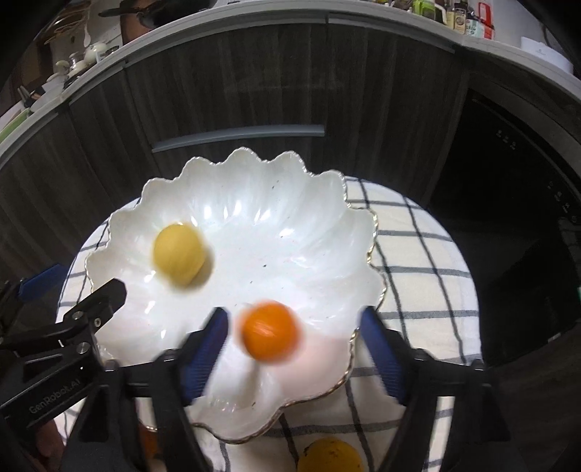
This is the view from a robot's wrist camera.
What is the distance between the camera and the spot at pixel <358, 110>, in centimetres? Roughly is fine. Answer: 51cm
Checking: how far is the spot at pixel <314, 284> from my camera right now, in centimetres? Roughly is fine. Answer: 21cm
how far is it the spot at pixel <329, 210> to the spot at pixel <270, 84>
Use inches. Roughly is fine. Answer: 19in
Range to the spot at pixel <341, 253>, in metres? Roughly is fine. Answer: 0.20m
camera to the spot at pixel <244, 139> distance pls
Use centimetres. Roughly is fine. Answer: 60cm
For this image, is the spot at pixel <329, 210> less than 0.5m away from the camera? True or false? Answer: True
